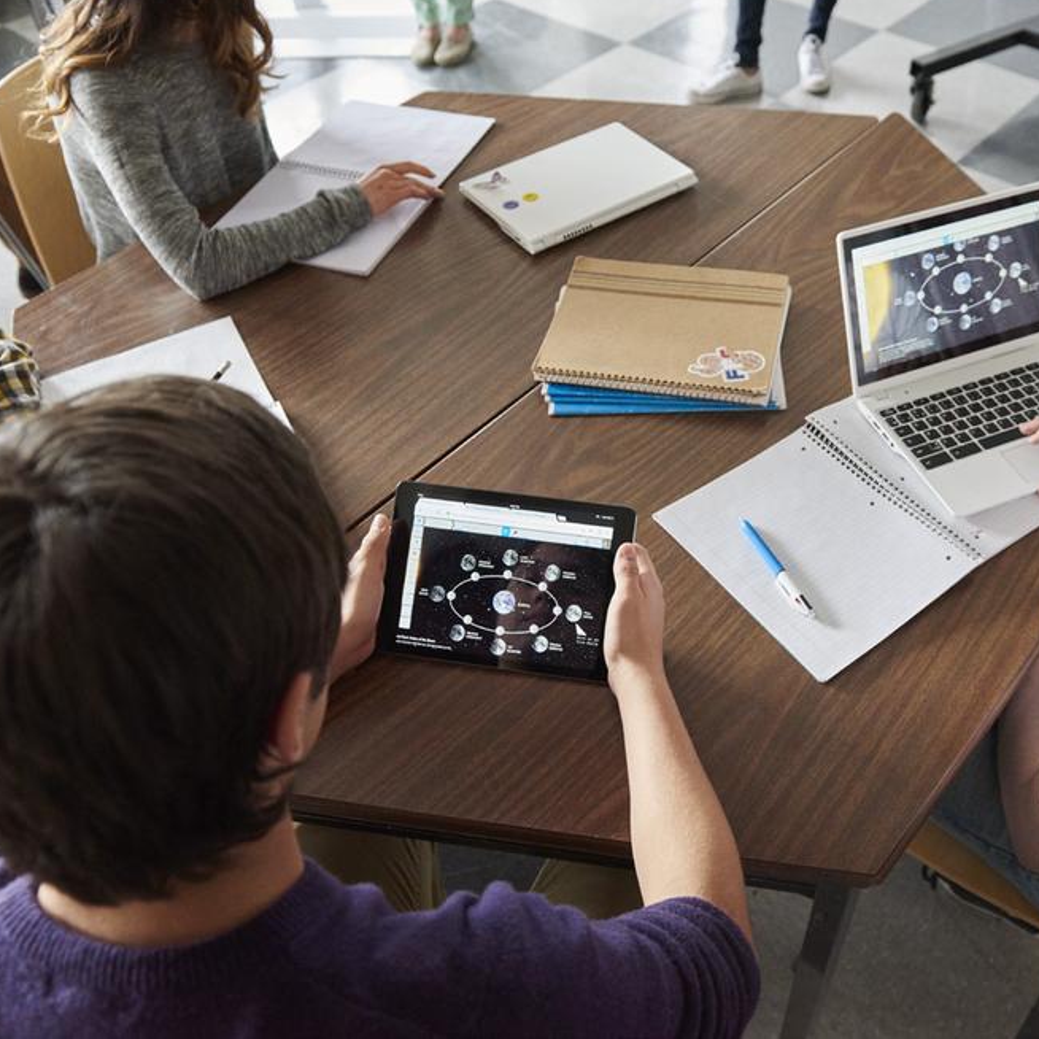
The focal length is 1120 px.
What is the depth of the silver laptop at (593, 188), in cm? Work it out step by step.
Edges: (459, 188), (697, 179)
Physical size across the view ≈ 34.8 cm
Apparent size = √((697 - 459)² + (188 - 179)²) = 238 px
Distance from the camera = focal length × physical size / apparent size = 1120 × 34.8 / 238 = 163.8 cm
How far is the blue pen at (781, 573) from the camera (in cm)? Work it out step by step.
Edges: (742, 518), (808, 616)
Physical size across the view ≈ 12.2 cm
Apparent size = √((808 - 742)² + (616 - 518)²) = 118 px
Distance from the camera = focal length × physical size / apparent size = 1120 × 12.2 / 118 = 115.8 cm
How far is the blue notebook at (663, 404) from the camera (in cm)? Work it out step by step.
Edges: (544, 399), (786, 399)
Physical size across the view ≈ 29.1 cm
Apparent size = 786 - 544 = 242 px
Distance from the camera = focal length × physical size / apparent size = 1120 × 29.1 / 242 = 134.7 cm
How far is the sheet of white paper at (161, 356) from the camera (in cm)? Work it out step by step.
Edges: (40, 389), (285, 413)
Physical size across the view ≈ 30.5 cm
Apparent size = √((285 - 40)² + (413 - 389)²) = 246 px
Distance from the camera = focal length × physical size / apparent size = 1120 × 30.5 / 246 = 138.9 cm
